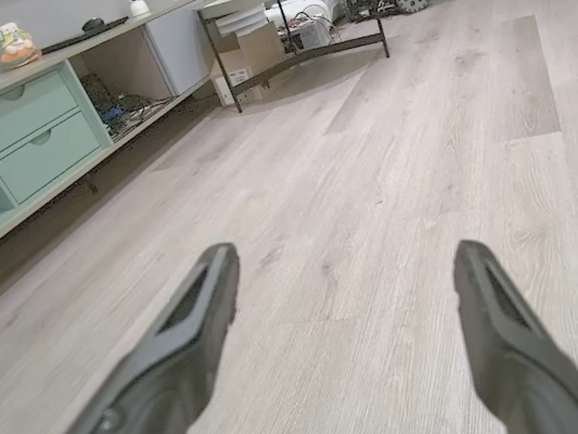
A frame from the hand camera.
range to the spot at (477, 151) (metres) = 1.301
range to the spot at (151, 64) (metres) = 2.277
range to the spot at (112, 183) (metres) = 2.197
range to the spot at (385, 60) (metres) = 2.339
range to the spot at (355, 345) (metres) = 0.900
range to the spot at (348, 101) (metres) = 2.022
